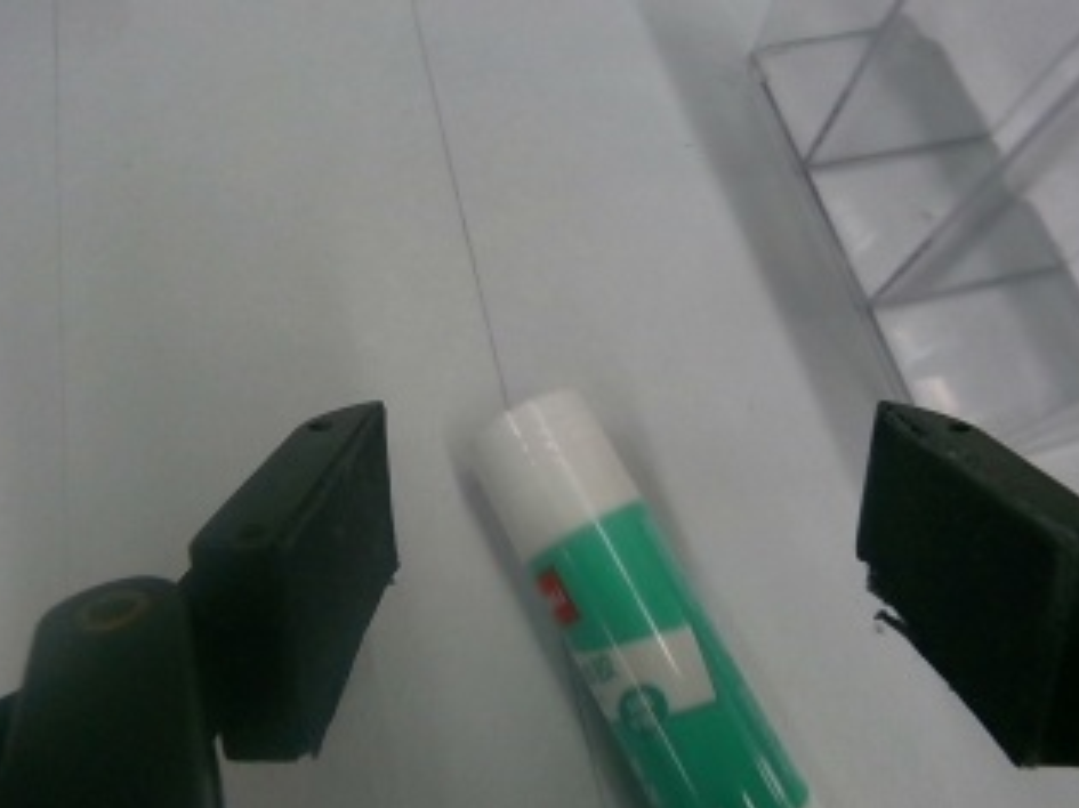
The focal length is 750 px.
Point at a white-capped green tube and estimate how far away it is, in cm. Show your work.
Position in the image: (714, 772)
Edge pixels: (577, 658), (690, 593)
Size in the image = √((690 - 577)² + (658 - 593)²) = 130 px
True size ≈ 2.2 cm
Depth = focal length × true size / size in the image = 750 × 2.2 / 130 = 12.7 cm
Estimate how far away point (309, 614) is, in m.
0.073
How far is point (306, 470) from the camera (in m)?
0.080
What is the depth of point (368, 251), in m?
0.173
